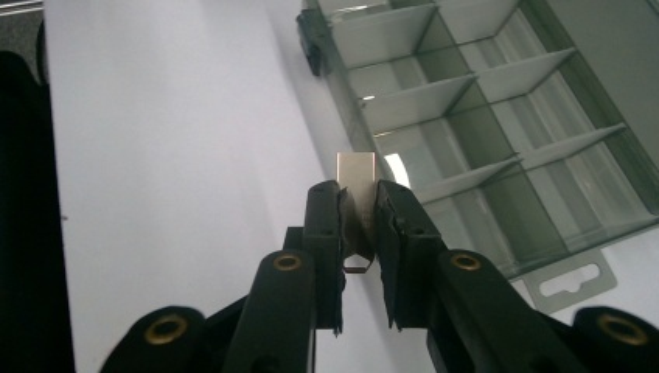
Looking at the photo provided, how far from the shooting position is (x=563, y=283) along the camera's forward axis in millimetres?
185

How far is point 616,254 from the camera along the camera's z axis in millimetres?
192

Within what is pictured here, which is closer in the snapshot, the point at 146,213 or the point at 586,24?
the point at 146,213

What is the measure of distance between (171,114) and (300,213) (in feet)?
0.317

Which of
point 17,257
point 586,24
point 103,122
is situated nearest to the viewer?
point 17,257

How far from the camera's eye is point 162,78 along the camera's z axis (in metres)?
0.205

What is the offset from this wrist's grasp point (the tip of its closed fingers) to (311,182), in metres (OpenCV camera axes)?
(-0.019, -0.009, 0.080)

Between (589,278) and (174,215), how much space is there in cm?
23.0

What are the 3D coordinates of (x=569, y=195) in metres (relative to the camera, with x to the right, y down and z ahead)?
(0.143, 0.005, 0.200)

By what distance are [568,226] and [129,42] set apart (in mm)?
287

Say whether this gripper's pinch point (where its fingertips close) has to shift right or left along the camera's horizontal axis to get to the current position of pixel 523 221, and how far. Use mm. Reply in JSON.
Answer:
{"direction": "right", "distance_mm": 88}

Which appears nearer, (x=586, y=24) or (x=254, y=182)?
(x=254, y=182)

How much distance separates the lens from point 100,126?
0.192 meters

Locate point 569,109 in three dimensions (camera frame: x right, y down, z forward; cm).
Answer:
(15.7, -5.0, 21.9)

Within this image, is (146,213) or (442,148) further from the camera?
(442,148)

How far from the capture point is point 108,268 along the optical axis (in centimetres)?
16.8

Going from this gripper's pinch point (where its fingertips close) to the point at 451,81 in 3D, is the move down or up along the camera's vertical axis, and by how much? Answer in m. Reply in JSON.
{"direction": "up", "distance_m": 0.059}

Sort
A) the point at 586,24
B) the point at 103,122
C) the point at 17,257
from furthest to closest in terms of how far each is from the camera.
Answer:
1. the point at 586,24
2. the point at 103,122
3. the point at 17,257

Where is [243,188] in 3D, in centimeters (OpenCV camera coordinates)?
(-4.7, 0.1, 18.7)

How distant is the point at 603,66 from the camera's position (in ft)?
0.769

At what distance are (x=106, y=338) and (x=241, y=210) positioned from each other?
0.086 m

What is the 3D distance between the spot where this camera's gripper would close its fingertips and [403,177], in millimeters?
92

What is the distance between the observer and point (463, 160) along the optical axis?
0.201m

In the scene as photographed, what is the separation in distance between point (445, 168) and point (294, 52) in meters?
0.121

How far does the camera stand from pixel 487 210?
191mm

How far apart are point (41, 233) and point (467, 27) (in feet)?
0.889

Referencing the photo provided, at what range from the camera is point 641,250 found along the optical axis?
19.4 cm
